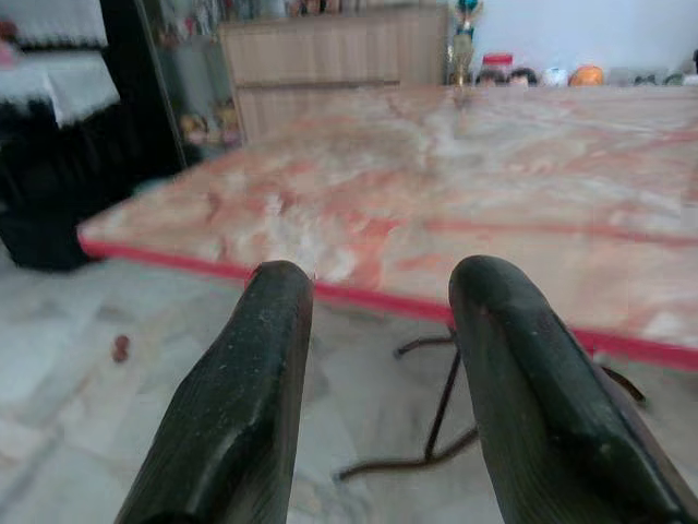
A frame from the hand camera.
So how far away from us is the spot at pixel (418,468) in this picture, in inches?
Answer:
~33.2 in
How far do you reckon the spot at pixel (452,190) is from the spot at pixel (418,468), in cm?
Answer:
~59.6 cm
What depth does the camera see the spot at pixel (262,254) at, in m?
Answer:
~0.396 m
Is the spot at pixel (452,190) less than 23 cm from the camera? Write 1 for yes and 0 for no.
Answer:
0
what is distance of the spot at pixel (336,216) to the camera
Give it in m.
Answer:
~0.452 m
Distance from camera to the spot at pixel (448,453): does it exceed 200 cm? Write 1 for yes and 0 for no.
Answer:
0
